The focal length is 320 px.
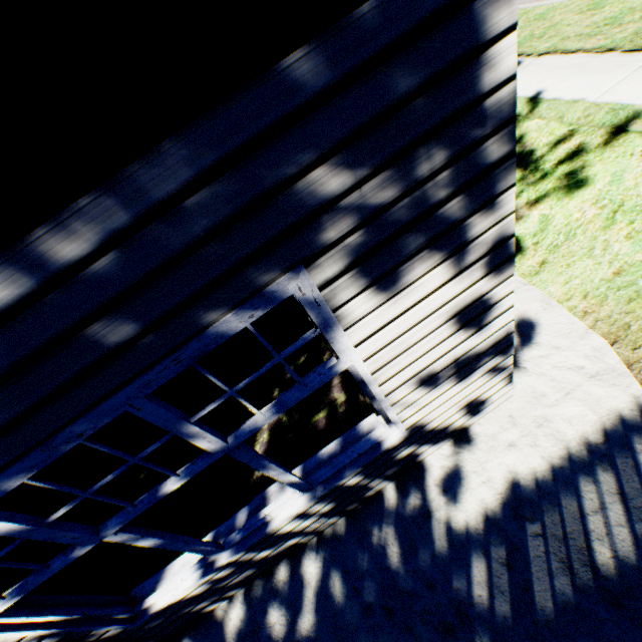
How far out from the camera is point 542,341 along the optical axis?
3.62 metres

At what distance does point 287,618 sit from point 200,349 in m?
3.14

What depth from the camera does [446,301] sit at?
1993 mm

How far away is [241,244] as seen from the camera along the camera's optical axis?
1.25 metres

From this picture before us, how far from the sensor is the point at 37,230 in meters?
0.96

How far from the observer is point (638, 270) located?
3273 mm

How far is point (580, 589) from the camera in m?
2.40

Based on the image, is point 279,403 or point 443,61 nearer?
point 443,61

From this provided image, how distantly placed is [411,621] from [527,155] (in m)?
5.54

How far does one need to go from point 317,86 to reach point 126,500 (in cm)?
571

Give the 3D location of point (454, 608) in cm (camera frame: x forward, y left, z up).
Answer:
(262, -109, -234)

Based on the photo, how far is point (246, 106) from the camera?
100 centimetres

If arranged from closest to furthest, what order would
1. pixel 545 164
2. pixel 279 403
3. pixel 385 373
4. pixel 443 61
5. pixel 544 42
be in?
1. pixel 443 61
2. pixel 279 403
3. pixel 385 373
4. pixel 545 164
5. pixel 544 42

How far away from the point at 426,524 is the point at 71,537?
2787 millimetres

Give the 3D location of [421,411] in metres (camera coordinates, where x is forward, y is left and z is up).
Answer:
(2.72, -0.86, -0.77)

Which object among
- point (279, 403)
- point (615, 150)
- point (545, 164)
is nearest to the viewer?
point (279, 403)

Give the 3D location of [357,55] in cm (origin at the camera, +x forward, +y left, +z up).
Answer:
(105, -12, 87)

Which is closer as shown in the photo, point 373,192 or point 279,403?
point 373,192

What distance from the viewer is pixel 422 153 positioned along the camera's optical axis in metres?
1.35

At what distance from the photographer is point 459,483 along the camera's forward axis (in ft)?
10.2

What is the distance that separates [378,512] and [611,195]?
432cm

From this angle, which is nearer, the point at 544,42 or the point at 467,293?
the point at 467,293

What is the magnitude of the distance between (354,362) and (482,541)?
223 cm
